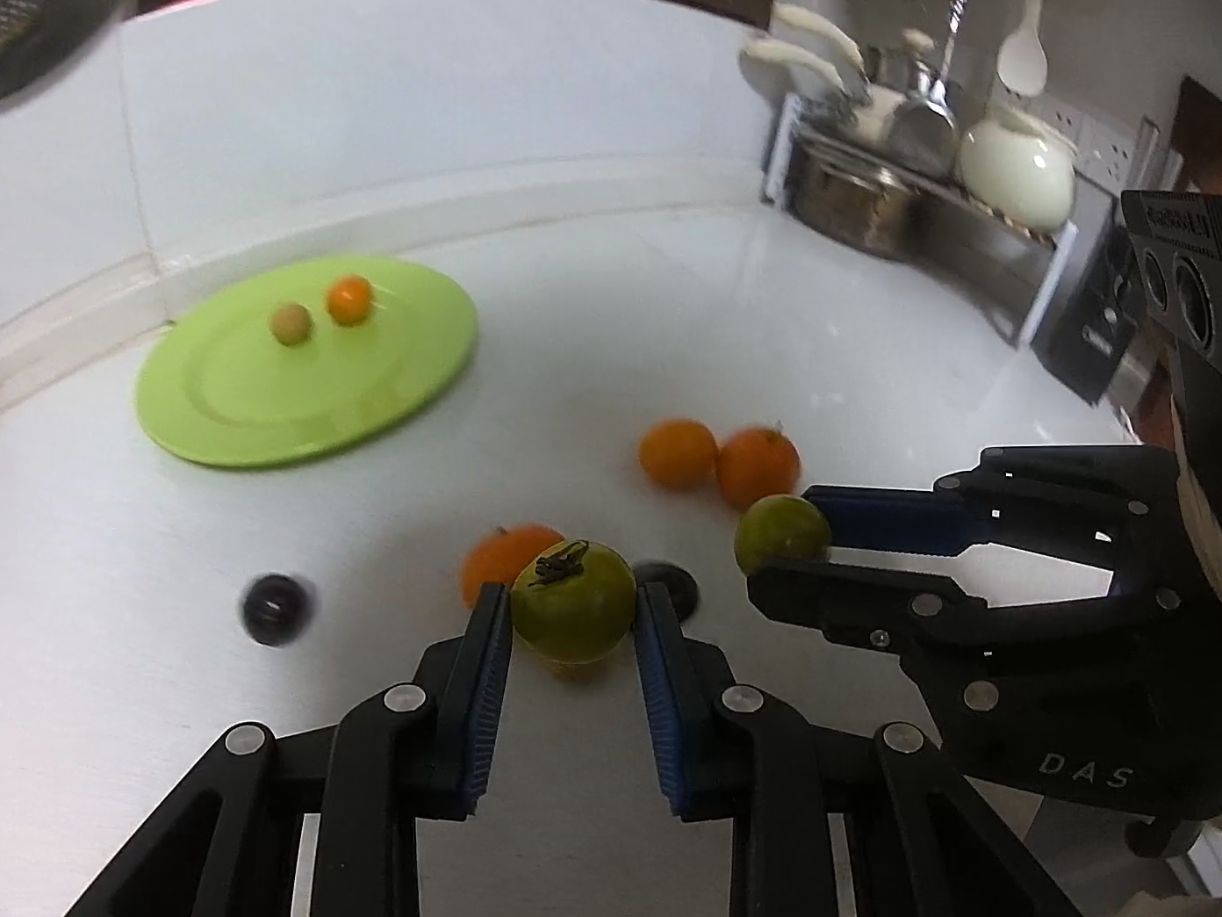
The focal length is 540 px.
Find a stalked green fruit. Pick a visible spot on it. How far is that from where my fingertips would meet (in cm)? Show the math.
Where the fingertips would meet: pixel (571, 601), depth ≈ 13.1 cm
Stalked green fruit: pixel (572, 599), depth ≈ 11.7 cm
Ahead = object depth - fingertip depth = 11.7 - 13.1 = -1.4 cm
Right of the fingertips ≈ 0.0 cm
Down from the fingertips ≈ -0.4 cm
Straight-line distance = sqrt(ahead^2 + right^2 + down^2) = sqrt((-1.4)^2 + 0.0^2 + (-0.4)^2) = 1.5 cm
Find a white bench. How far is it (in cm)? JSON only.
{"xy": [755, 287], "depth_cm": 43.4}
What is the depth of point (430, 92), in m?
0.353
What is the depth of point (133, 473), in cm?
22.2
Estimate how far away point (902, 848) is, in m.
0.043
